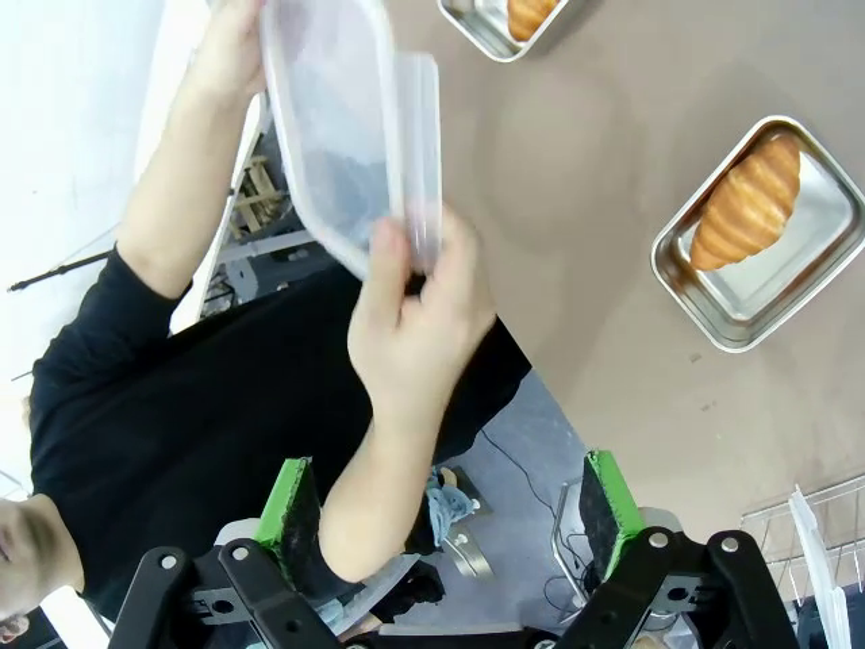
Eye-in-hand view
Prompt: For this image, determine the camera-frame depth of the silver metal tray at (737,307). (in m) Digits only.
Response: 0.398

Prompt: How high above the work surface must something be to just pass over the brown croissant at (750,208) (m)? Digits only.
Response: 0.049

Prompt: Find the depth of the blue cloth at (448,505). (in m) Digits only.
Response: 2.097

